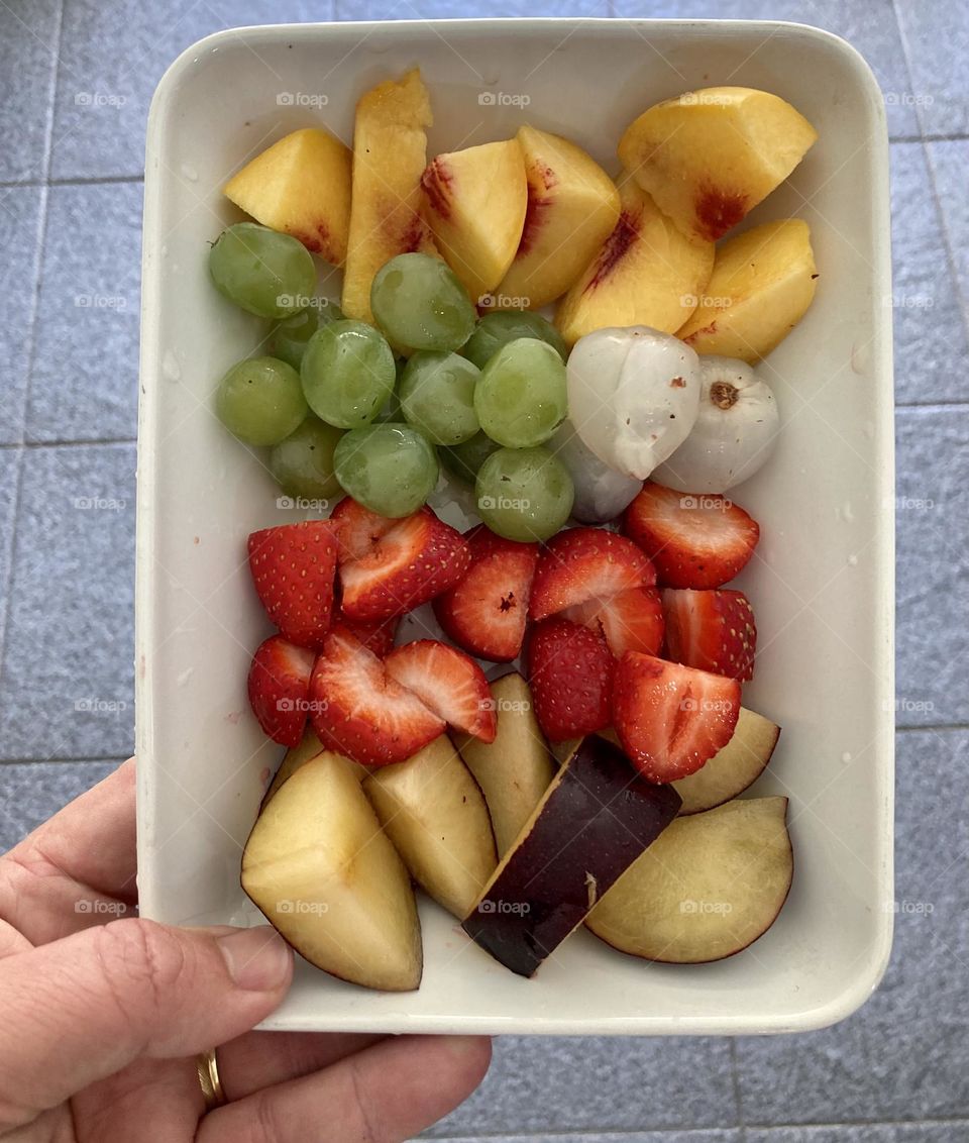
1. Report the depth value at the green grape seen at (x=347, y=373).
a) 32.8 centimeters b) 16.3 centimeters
a
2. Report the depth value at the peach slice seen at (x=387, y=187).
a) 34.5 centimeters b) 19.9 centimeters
a
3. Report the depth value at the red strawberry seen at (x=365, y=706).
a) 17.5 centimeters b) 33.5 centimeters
b
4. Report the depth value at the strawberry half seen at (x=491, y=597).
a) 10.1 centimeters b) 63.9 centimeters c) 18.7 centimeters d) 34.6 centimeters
d
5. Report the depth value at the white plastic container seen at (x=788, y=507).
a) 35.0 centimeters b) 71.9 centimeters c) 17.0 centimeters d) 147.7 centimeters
a
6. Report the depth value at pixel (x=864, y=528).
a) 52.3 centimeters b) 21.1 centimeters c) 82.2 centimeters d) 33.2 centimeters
d
